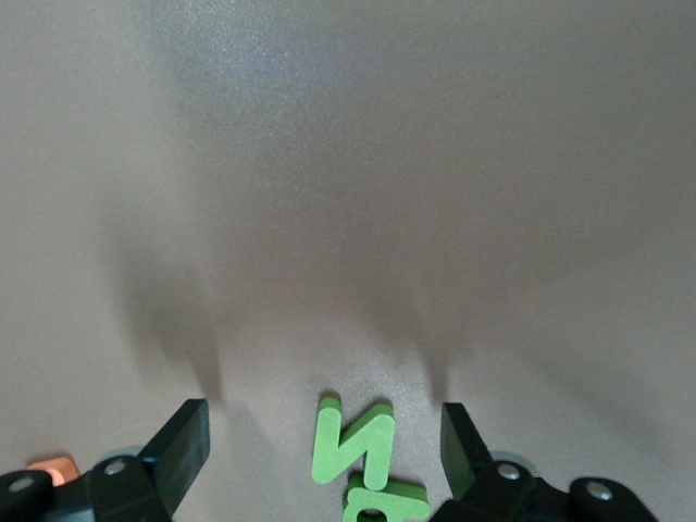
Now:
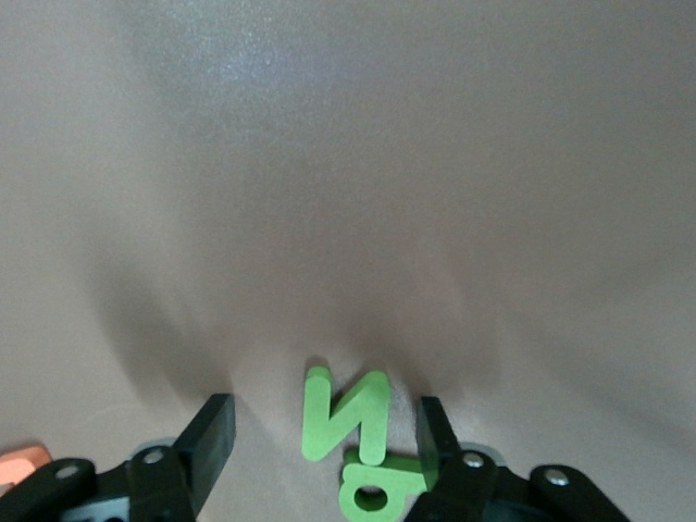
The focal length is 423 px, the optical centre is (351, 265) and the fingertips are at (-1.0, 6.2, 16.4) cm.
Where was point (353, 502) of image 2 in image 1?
out of view
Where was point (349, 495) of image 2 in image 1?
[352, 516]
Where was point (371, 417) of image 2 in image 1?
[376, 446]
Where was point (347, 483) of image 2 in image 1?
[351, 505]
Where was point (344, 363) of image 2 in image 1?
[353, 396]
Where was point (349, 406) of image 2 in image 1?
[357, 435]
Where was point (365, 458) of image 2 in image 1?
[369, 483]
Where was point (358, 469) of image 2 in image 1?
[362, 493]
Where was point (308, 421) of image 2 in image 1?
[319, 447]
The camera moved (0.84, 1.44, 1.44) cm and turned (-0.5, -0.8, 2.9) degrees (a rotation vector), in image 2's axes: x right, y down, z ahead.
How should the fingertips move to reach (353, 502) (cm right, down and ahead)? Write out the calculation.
Match in image 1: out of view, so can't triangulate
Estimated depth: about 15.0 cm
Right of the camera = (x - centre x) * depth / focal length = (353 - 351) * 15.0 / 423 = 0.1 cm
Down from the camera = (y - centre y) * depth / focal length = (502 - 265) * 15.0 / 423 = 8.4 cm
From the fingertips = (right, down, depth) - fingertips = (0.1, 8.4, 15.0) - (-1.0, 6.2, 16.4) = (1.1, 2.2, -1.4) cm
If I closed now, would that point be between the fingertips? no
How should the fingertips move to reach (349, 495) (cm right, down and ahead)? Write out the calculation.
Match in image 1: (352, 516)
Lens distortion: small
Without the rotation = (352, 516) rotated by (0.5, 0.8, -2.9) degrees = (370, 511)
Parallax in x = 370 - 349 = 21 px
Pixels from centre = 370 - 351 = 19 px
Depth = (focal length * move right - pixels from centre * move ahead) / parallax = (423 * 0.84 - 19 * 1.44) / 21 = (355.32 - 27.36) / 21 = 327.96 / 21 = 15.6 cm
Right of the camera = (x - centre x) * depth / focal length = (349 - 351) * 15.6 / 423 = -0.1 cm
Down from the camera = (y - centre y) * depth / focal length = (495 - 265) * 15.6 / 423 = 8.5 cm
From the fingertips = (right, down, depth) - fingertips = (-0.1, 8.5, 15.6) - (-1.0, 6.2, 16.4) = (0.9, 2.3, -0.8) cm
If I closed now, would that point be between the fingertips? no
